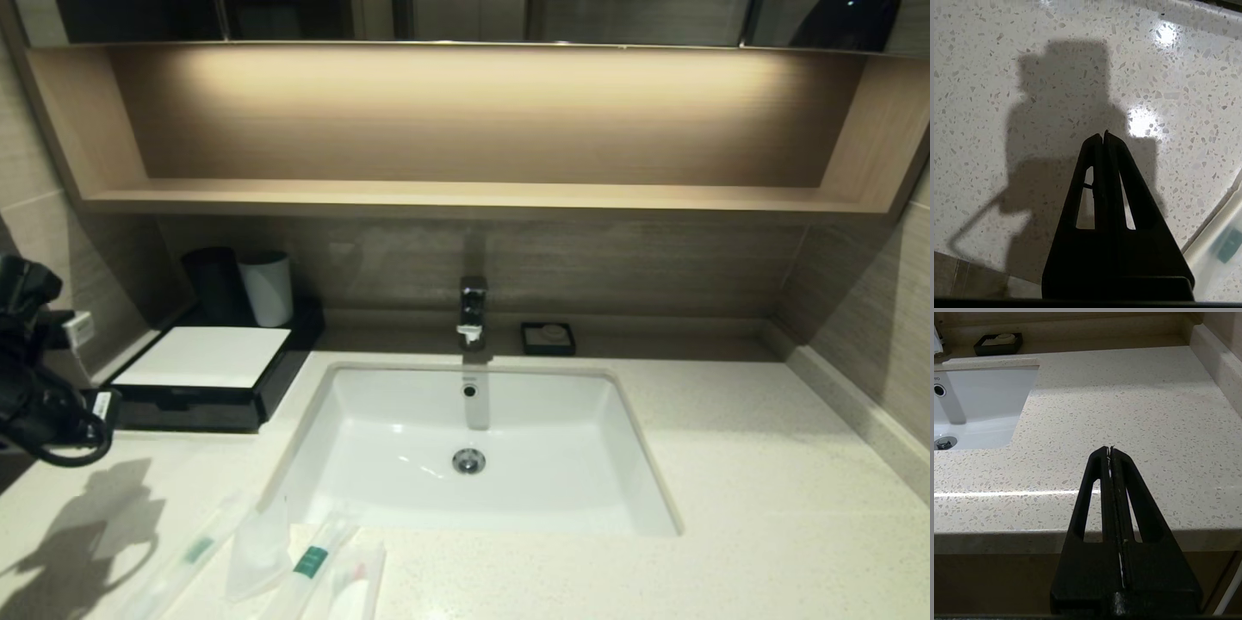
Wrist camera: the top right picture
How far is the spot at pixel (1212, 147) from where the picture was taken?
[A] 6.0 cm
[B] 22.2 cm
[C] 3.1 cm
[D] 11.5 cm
[B] 22.2 cm
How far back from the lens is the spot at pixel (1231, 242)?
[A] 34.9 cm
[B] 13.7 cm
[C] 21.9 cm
[C] 21.9 cm
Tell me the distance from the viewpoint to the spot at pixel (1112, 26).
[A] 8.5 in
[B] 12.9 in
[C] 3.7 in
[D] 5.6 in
[A] 8.5 in
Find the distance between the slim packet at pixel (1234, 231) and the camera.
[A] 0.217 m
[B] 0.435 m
[A] 0.217 m
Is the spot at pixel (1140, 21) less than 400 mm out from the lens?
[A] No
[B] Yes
[B] Yes
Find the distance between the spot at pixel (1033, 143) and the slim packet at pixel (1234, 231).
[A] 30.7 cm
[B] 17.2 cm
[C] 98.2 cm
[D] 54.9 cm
[B] 17.2 cm
